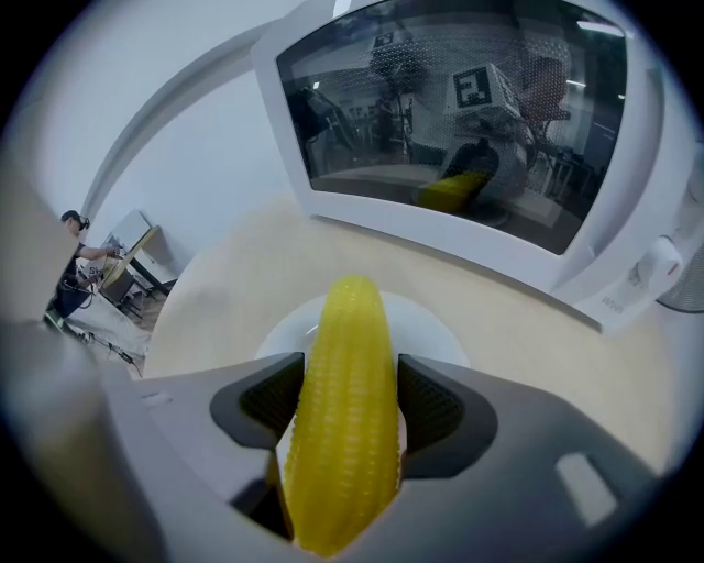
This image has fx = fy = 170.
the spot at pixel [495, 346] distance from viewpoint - 9.9 cm
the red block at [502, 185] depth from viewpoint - Not in the image
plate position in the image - [438, 331]
